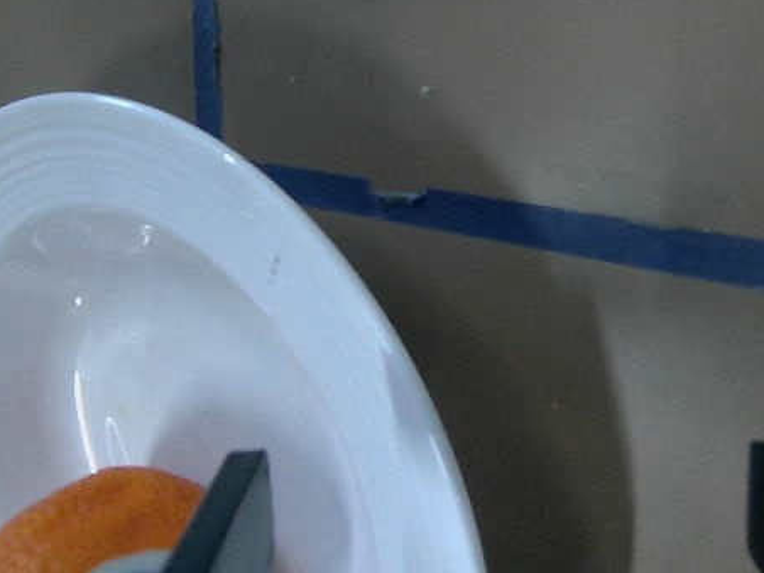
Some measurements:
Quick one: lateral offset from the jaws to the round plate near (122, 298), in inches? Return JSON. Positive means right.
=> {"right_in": -4.2}
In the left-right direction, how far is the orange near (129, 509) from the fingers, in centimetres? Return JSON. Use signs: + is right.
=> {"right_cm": -9.6}
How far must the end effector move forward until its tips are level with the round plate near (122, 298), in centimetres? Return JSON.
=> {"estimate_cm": 7.0}
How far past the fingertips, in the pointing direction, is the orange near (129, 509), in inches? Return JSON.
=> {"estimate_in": 1.7}
